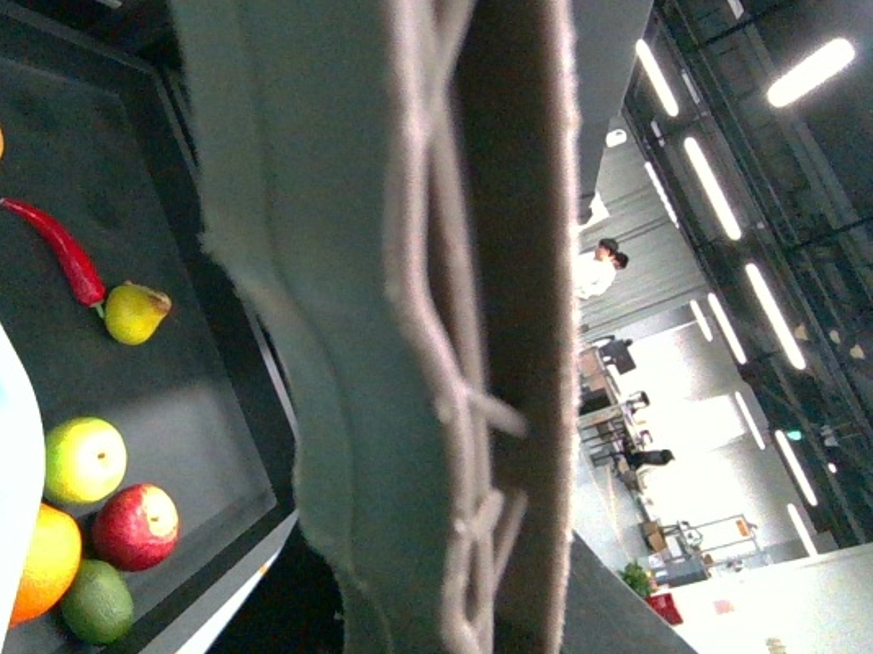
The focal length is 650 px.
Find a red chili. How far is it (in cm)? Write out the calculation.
Location: (76, 260)
Endpoints: (21, 201), (102, 301)
Size in pixels = sqrt((102 - 21)^2 + (301 - 201)^2) = 129 px
Actual size: about 13.2 cm
Depth = focal length * actual size / size in pixels = 650 * 13.2 / 129 = 66.5 cm
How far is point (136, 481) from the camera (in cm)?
67.6
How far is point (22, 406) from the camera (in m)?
0.214
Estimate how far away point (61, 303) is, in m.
0.681
